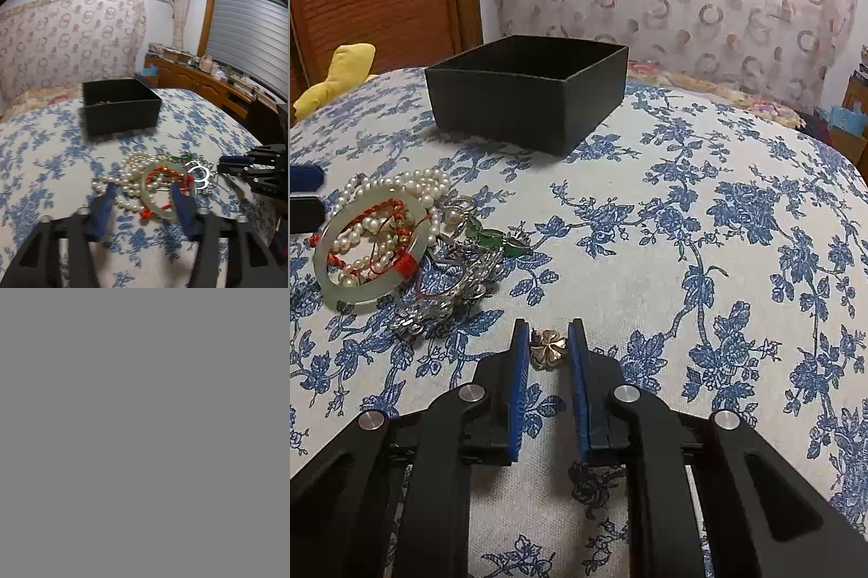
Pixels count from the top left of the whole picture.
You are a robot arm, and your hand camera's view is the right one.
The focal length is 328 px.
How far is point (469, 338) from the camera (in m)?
0.132
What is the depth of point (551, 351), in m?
0.123
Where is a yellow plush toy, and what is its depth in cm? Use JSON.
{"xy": [338, 76], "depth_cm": 53.1}
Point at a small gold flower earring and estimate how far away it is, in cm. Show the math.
Pixel: (546, 347)
Endpoints: (547, 370), (549, 329)
Size in pixels = √((549 − 547)² + (370 − 329)²) = 41 px
Real size ≈ 1.6 cm
Distance = focal length × real size ÷ size in pixels = 328 × 1.6 ÷ 41 = 12.8 cm
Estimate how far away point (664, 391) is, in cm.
11.3
